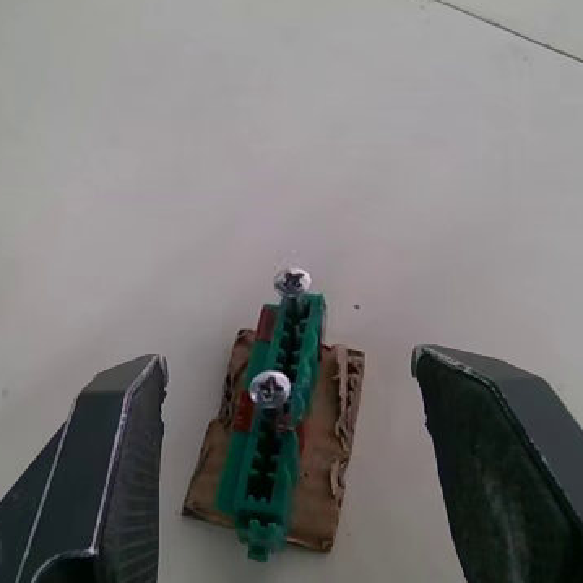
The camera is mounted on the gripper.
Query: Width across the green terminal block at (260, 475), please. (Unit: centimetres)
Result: 1.2
